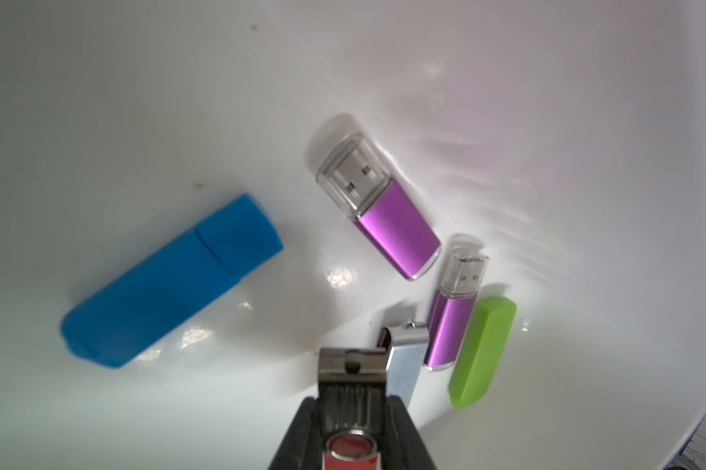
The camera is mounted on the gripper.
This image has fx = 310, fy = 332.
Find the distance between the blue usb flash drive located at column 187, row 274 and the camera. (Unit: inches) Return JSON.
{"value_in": 3.0}
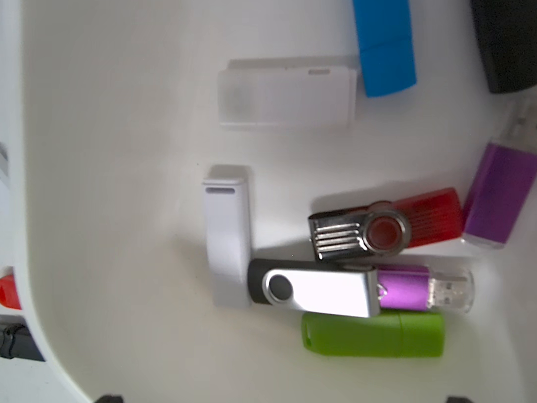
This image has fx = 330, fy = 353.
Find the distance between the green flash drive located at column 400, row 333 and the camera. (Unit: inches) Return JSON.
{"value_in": 5.4}
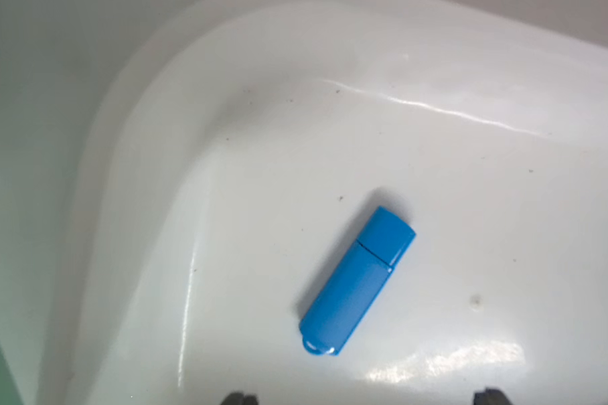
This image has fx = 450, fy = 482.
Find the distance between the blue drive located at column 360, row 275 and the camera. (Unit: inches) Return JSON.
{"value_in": 6.2}
